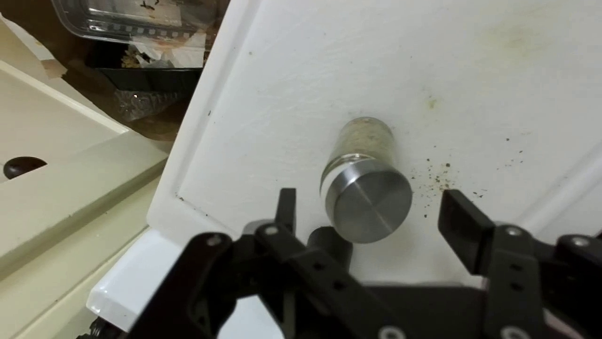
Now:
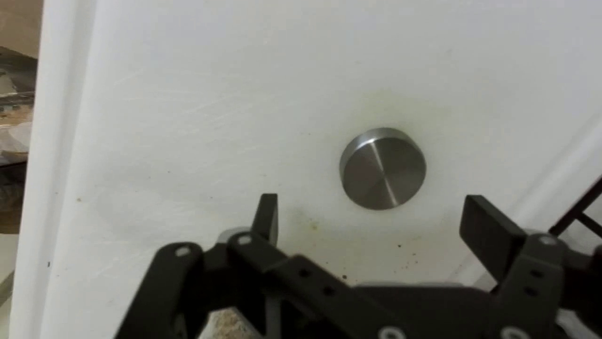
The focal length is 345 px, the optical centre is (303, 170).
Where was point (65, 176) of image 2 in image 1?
[246, 31]
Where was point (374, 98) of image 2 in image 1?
out of view
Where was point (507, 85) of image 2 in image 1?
out of view
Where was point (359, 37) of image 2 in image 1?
out of view
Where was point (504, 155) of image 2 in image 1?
out of view
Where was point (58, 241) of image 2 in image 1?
[224, 91]
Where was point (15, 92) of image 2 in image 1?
[182, 22]
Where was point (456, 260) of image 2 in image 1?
[563, 167]
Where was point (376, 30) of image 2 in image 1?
out of view
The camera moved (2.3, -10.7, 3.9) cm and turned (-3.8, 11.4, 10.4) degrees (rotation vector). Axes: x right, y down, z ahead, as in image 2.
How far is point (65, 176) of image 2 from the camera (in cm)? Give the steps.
In image 1: (246, 31)
Lens distortion: small
Corrected for the turn = (246, 31) rotated by (3.8, -11.4, -10.4) degrees = (140, 14)
Shift in y = 14 - 176 = -162 px
Pixels from centre = 14 - 170 = -156 px
Depth = (focal length × move down - pixels from centre × move ahead) / shift = (345 × (-10.7) - (-156) × 3.9) / (-162) = (-3691.5 - (-608.4)) / (-162) = -3083.1 / (-162) = 19.0 cm
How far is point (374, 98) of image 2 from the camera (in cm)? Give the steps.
In image 1: out of view, so can't triangulate
Depth by eye ≈ 17.4 cm
